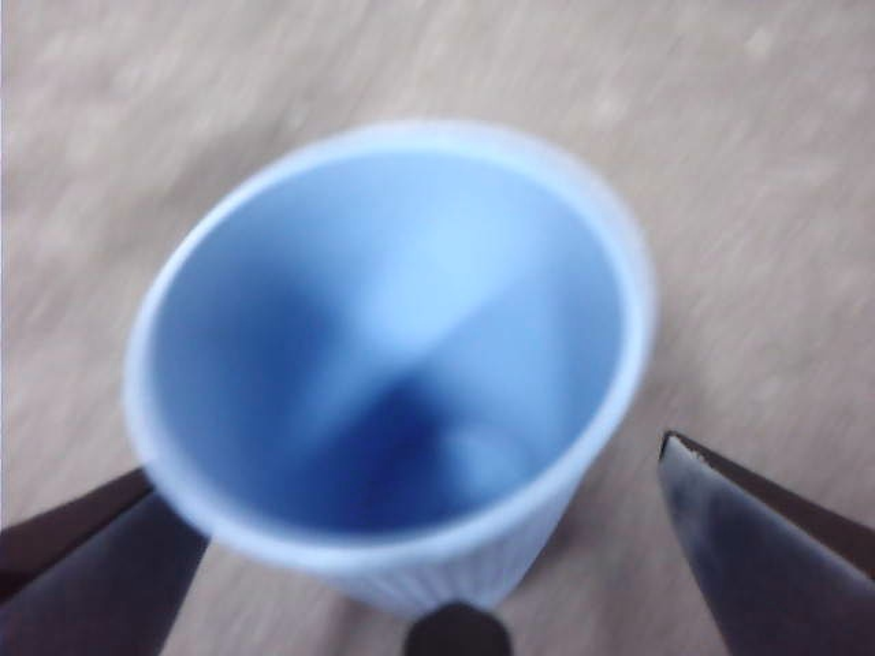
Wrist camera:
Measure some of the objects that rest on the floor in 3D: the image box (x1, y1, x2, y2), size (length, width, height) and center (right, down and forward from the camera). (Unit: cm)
- blue plastic cup: [124, 122, 655, 615], [21.6, 9.7, 10.8], [1.8, -3.0, 17.7] cm

